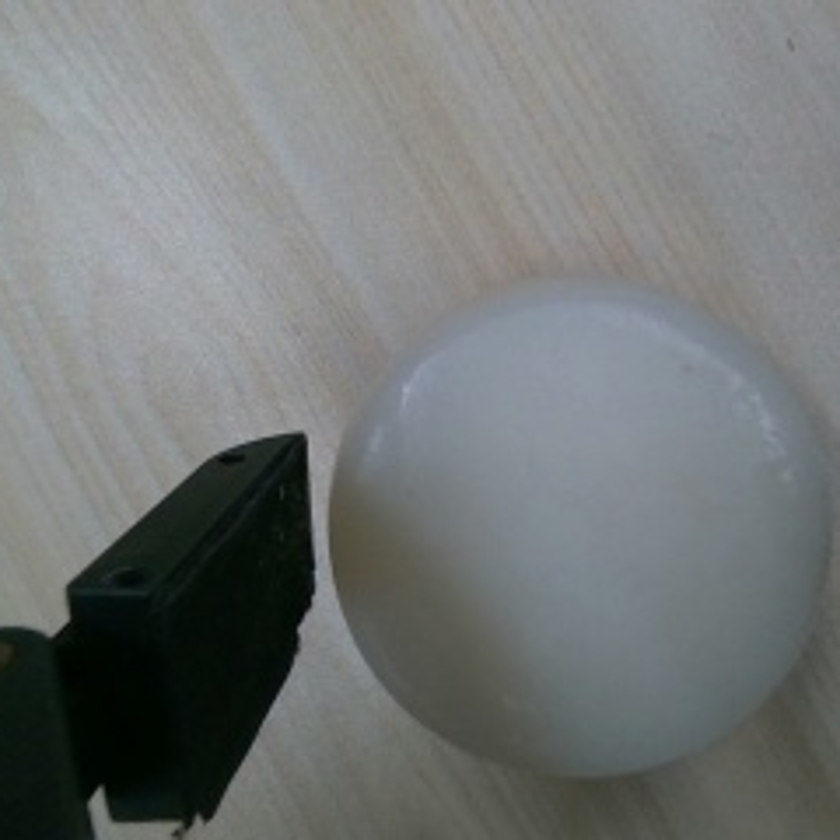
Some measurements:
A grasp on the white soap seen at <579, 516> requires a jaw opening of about 63 millimeters.
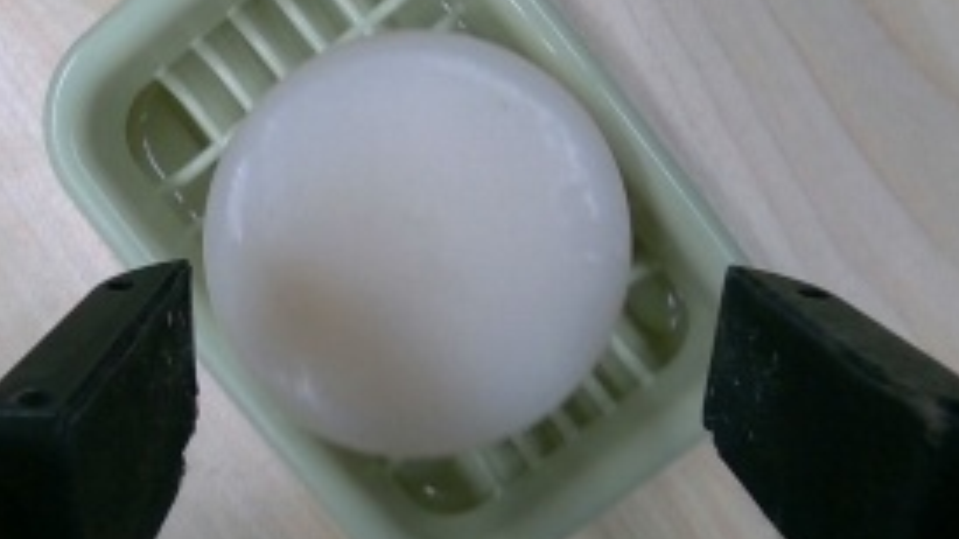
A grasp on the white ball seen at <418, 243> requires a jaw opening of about 63 millimeters.
